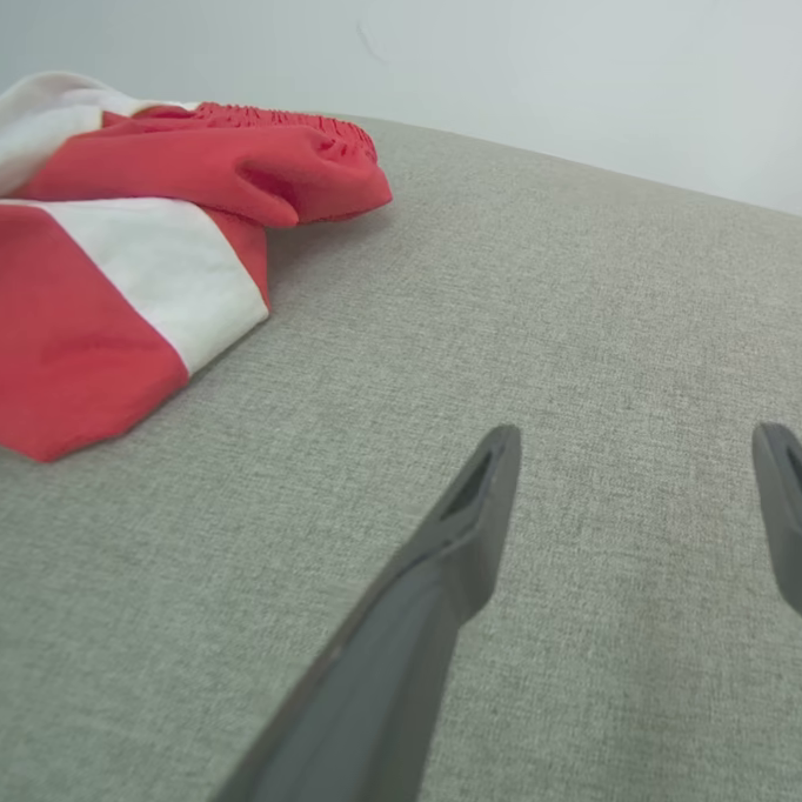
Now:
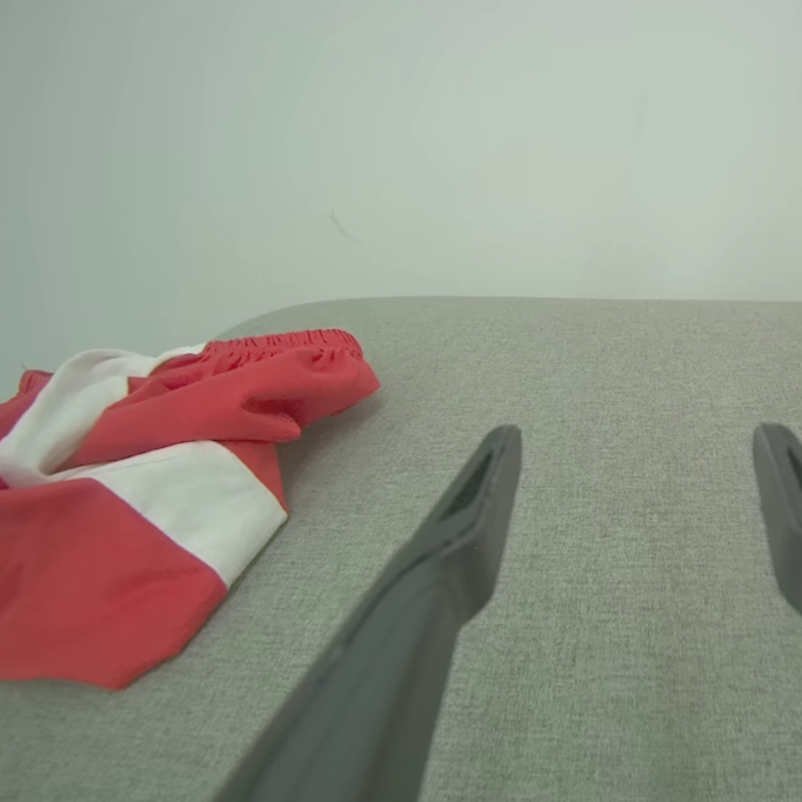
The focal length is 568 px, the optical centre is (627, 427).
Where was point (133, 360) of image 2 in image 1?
[112, 96]
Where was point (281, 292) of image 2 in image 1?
[289, 103]
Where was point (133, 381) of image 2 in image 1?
[109, 117]
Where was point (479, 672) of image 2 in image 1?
hidden
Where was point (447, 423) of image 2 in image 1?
[464, 258]
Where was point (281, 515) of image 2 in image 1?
[262, 311]
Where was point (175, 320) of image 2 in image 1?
hidden
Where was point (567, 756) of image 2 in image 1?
[557, 626]
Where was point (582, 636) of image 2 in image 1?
[590, 505]
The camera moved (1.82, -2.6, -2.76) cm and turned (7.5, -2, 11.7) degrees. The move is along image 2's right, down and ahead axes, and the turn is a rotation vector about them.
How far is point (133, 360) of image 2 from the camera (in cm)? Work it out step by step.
Match in image 1: (112, 96)
Lens distortion: too large to triangulate
Depth by eye ≈ 25.0 cm
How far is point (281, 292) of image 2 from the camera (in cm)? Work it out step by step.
Match in image 1: (289, 103)
Lens distortion: too large to triangulate
Depth by eye ≈ 63.2 cm
